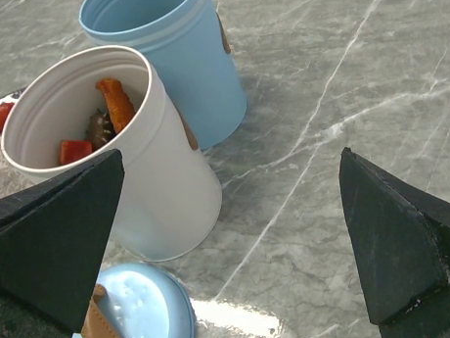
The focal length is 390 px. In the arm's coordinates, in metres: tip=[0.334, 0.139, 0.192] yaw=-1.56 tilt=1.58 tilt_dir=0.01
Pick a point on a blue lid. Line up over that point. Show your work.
Blue lid: pixel (147, 305)
Going straight down, the gripper lands at: (298, 294)
Gap right in the image: about -0.109 m
Gap up in the image: about -0.009 m
Image right, in the arm's axes = (cos(yaw), sin(yaw)) = (cos(-1.56), sin(-1.56)) = (0.011, -1.000)
Image up, in the arm's axes = (-sin(yaw), cos(yaw)) = (1.000, 0.011)
Move = gap right * image right + gap up * image up = -0.109 * (0.011, -1.000) + (-0.009) * (1.000, 0.011) = (-0.010, 0.109) m
Target = tip + move = (0.334, 0.139) + (-0.010, 0.109) = (0.324, 0.248) m
Distance to move = sqrt((-0.010)^2 + 0.109^2) = 0.109 m
Lined up before the move (within 0.02 m)? 0.109 >= 0.02, so no
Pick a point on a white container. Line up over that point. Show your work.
White container: pixel (170, 200)
Going straight down, the gripper lands at: (298, 294)
Gap right in the image: about -0.078 m
Gap up in the image: about 0.050 m
Image right, in the arm's axes = (cos(yaw), sin(yaw)) = (cos(-1.56), sin(-1.56)) = (0.011, -1.000)
Image up, in the arm's axes = (-sin(yaw), cos(yaw)) = (1.000, 0.011)
Move = gap right * image right + gap up * image up = -0.078 * (0.011, -1.000) + 0.050 * (1.000, 0.011) = (0.049, 0.079) m
Target = tip + move = (0.334, 0.139) + (0.049, 0.079) = (0.383, 0.218) m
Distance to move = sqrt(0.049^2 + 0.079^2) = 0.093 m
Lined up before the move (within 0.02 m)? 0.093 >= 0.02, so no
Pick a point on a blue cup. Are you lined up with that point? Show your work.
Blue cup: pixel (153, 7)
Going straight down, the gripper lands at: (298, 294)
Gap right in the image: about -0.103 m
Gap up in the image: about 0.236 m
Image right, in the arm's axes = (cos(yaw), sin(yaw)) = (cos(-1.56), sin(-1.56)) = (0.011, -1.000)
Image up, in the arm's axes = (-sin(yaw), cos(yaw)) = (1.000, 0.011)
Move = gap right * image right + gap up * image up = -0.103 * (0.011, -1.000) + 0.236 * (1.000, 0.011) = (0.235, 0.106) m
Target = tip + move = (0.334, 0.139) + (0.235, 0.106) = (0.569, 0.245) m
Distance to move = sqrt(0.235^2 + 0.106^2) = 0.258 m
Lined up (within 0.02 m)? 0.258 >= 0.02, so no
